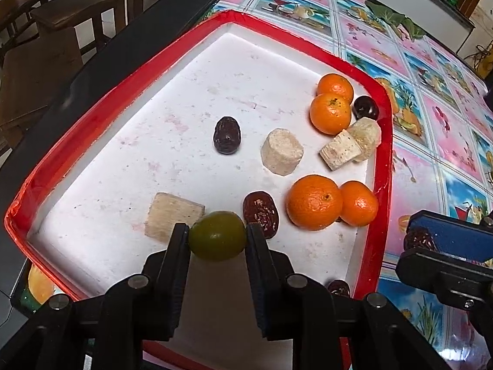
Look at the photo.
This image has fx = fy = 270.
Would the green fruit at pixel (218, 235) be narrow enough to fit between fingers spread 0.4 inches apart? No
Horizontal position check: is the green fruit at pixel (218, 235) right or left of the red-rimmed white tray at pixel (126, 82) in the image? Right
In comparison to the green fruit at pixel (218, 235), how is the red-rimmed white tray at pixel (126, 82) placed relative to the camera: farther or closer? Farther
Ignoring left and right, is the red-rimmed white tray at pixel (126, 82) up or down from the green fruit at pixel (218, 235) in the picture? Up
